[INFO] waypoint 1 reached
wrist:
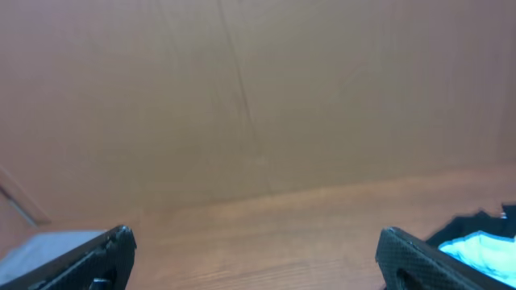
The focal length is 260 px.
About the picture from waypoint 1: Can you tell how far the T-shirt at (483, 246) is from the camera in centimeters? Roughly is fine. About 44 cm
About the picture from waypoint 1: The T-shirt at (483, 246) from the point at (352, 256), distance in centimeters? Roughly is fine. About 22 cm
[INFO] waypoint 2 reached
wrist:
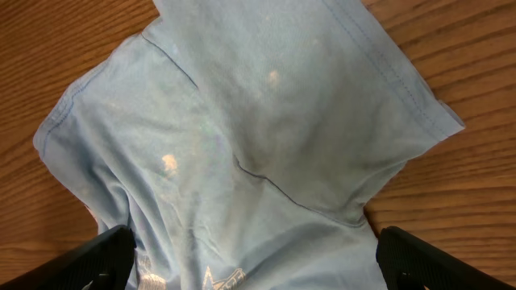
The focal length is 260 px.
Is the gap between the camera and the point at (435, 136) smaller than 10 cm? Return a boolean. False
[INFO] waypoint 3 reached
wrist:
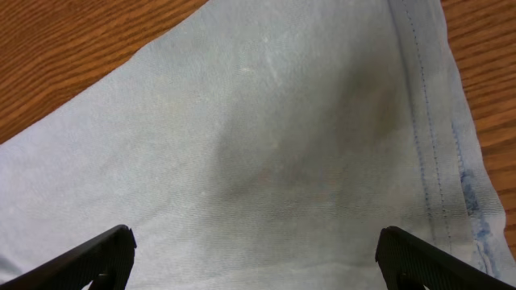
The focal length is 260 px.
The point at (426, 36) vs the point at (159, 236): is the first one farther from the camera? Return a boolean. False
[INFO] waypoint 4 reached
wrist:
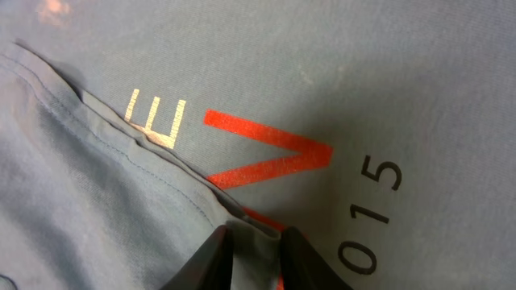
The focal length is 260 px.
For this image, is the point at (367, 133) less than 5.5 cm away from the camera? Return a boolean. False
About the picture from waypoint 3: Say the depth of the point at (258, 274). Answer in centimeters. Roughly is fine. About 17 cm
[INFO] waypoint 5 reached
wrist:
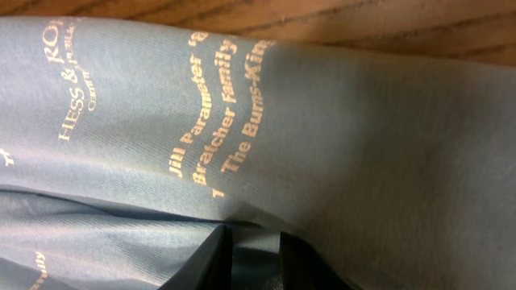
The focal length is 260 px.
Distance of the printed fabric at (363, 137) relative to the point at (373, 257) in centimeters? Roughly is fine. About 4 cm
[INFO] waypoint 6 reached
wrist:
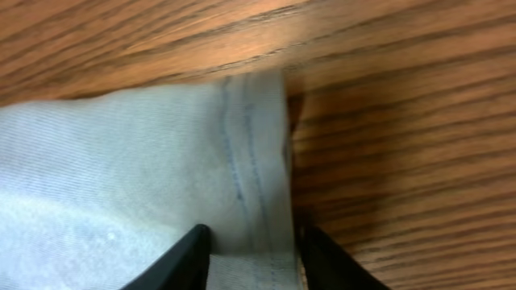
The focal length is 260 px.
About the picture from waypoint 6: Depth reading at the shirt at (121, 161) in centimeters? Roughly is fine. About 9 cm
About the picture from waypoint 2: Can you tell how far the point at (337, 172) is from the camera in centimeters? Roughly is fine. About 18 cm
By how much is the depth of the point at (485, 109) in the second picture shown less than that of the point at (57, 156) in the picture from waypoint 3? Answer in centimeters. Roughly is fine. 4 cm
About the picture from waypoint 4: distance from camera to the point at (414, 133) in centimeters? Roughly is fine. About 9 cm
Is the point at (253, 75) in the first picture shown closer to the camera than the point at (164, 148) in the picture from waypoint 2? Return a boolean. False
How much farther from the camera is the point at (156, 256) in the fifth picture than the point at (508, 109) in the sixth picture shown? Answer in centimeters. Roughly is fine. 2 cm
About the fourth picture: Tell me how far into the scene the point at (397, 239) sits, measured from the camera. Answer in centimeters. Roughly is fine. About 9 cm
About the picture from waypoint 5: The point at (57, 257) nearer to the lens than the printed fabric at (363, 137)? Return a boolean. False
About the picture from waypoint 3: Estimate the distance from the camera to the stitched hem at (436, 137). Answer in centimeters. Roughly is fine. About 13 cm
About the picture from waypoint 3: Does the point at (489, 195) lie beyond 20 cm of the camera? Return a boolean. False
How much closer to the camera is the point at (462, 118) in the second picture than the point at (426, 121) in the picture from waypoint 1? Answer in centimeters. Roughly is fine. 49 cm
